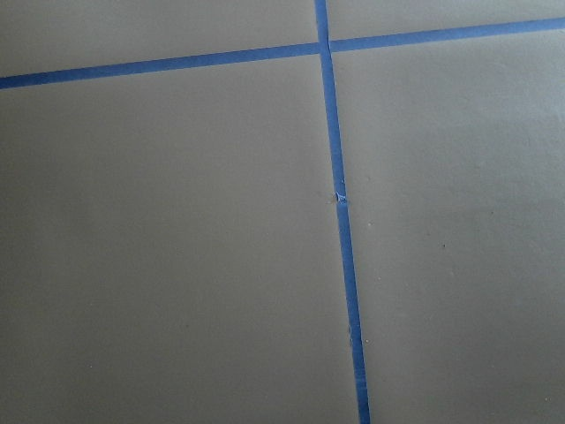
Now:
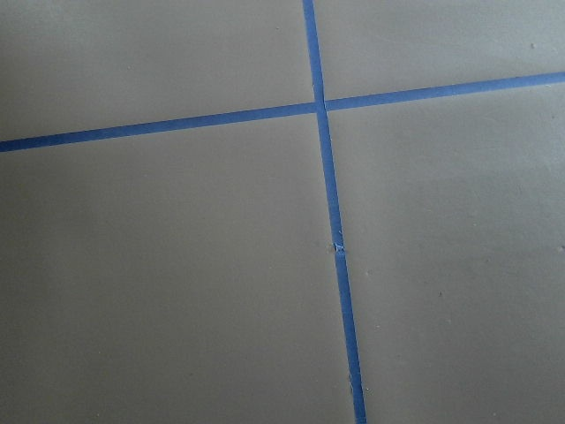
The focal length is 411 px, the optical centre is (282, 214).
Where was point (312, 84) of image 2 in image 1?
[316, 23]
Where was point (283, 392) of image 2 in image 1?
[282, 344]
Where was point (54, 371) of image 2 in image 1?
[44, 322]
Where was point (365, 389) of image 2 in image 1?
[365, 341]
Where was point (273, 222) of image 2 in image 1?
[272, 170]
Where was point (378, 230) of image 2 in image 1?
[381, 180]
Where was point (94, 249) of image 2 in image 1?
[84, 196]
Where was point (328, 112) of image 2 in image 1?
[332, 54]
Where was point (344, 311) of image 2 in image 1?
[345, 262]
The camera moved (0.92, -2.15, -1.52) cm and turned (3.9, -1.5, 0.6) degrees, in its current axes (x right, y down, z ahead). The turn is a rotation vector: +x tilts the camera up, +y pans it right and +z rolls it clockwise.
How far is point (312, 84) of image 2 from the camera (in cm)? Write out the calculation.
Match in image 1: (316, 23)
Lens distortion: small
Without the rotation = (316, 23) rotated by (-3.9, 1.5, -0.6) degrees = (324, 55)
Parallax in y = 55 - 84 = -29 px
Pixels from centre = 55 - 214 = -159 px
Depth = (focal length * move down - pixels from centre * move ahead) / parallax = (411 * (-2.15) - (-159) * (-1.52)) / (-29) = (-883.65 - 241.68) / (-29) = -1125.33 / (-29) = 38.8 cm
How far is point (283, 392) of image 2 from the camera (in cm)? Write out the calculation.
Match in image 1: (282, 344)
Lens distortion: small
Without the rotation = (282, 344) rotated by (-3.9, 1.5, -0.6) degrees = (294, 375)
Parallax in y = 375 - 392 = -17 px
Pixels from centre = 375 - 214 = 161 px
Depth = (focal length * move down - pixels from centre * move ahead) / parallax = (411 * (-2.15) - 161 * (-1.52)) / (-17) = (-883.65 - (-244.72)) / (-17) = -638.93 / (-17) = 37.6 cm
